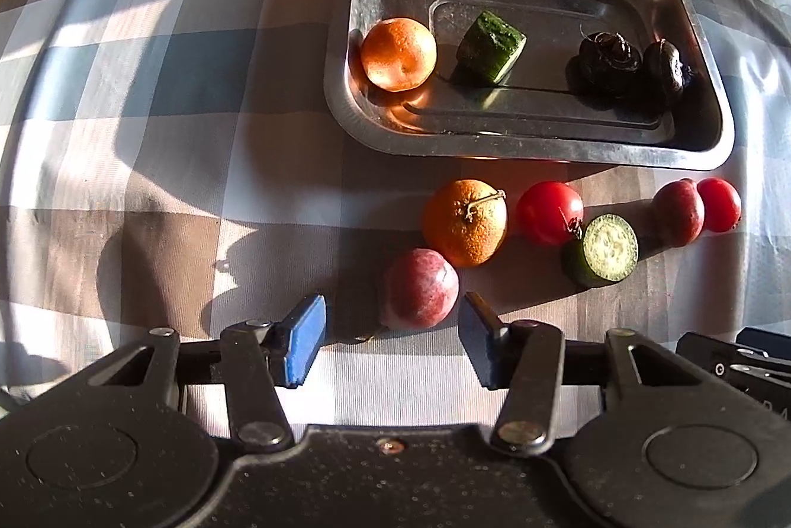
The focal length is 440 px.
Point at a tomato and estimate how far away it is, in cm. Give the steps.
Position in the image: (549, 212)
Edge pixels: (545, 245), (554, 181)
Size in the image = √((554 − 545)² + (245 − 181)²) = 65 px
Physical size ≈ 3.2 cm
Depth = focal length × physical size / size in the image = 440 × 3.2 / 65 = 21.7 cm
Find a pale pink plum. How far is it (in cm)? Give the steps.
Position in the image: (420, 287)
Edge pixels: (415, 330), (426, 248)
Size in the image = √((426 − 415)² + (330 − 248)²) = 83 px
Physical size ≈ 3.7 cm
Depth = focal length × physical size / size in the image = 440 × 3.7 / 83 = 19.6 cm
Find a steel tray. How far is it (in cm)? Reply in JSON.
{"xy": [710, 144], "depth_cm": 22.2}
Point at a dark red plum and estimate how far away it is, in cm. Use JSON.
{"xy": [678, 212], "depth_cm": 21.0}
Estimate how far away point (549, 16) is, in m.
0.273
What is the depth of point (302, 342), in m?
0.113
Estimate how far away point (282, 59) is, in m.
0.254
